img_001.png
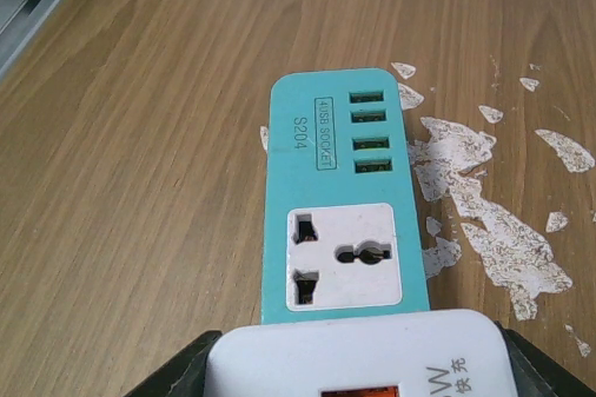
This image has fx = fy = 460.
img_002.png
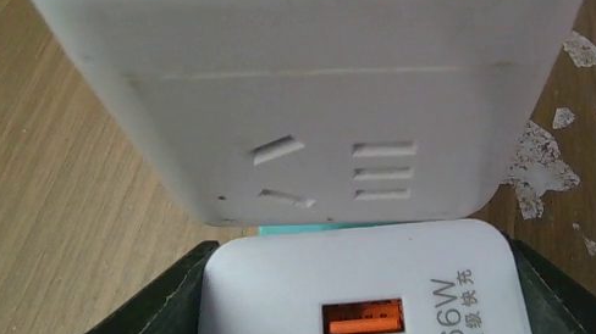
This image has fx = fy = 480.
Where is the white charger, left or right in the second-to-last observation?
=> Right
